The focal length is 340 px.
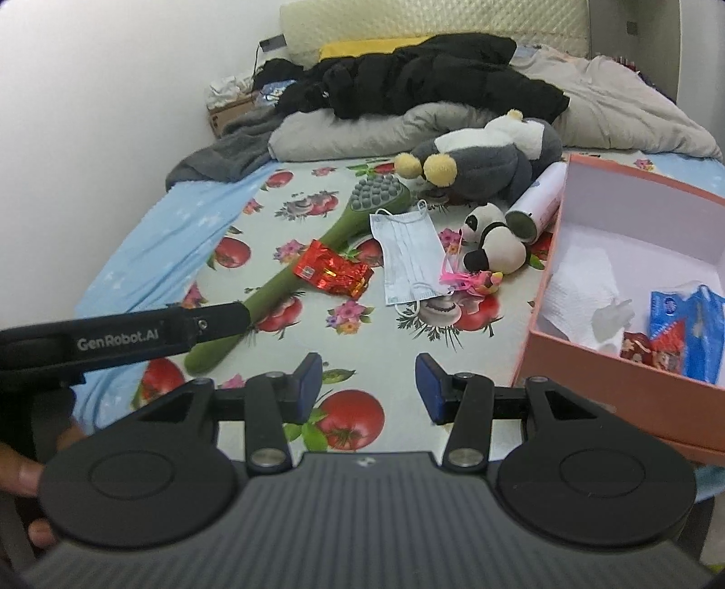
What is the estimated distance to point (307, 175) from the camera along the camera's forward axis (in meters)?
0.72

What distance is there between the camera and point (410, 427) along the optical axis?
11.83 inches

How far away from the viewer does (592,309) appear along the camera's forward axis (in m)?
0.31

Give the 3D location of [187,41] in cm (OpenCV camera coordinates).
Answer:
(-99.8, -131.7, 129.6)

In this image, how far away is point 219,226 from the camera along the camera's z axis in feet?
2.08

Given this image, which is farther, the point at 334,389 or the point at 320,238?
the point at 320,238

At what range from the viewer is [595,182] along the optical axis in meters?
0.39

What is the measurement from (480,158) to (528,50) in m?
0.88

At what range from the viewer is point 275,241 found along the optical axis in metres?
0.56

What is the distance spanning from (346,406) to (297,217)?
389mm

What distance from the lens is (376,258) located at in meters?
0.49

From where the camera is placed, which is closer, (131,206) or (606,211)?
(606,211)

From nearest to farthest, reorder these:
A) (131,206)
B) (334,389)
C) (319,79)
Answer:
1. (334,389)
2. (319,79)
3. (131,206)

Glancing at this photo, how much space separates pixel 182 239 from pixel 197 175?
35.2 centimetres

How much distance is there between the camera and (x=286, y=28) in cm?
157.9

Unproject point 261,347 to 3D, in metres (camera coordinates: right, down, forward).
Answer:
(-0.136, 0.084, 0.405)

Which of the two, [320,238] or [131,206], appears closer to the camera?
[320,238]

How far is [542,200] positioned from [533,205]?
25 millimetres

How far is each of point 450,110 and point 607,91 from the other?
611mm

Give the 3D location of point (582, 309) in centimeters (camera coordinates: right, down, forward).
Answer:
(23.2, 3.1, 31.4)

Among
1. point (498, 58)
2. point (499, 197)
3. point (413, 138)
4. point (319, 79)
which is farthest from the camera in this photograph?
point (319, 79)

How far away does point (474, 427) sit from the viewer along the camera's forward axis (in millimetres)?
67

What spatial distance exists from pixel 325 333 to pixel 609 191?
1.472ft
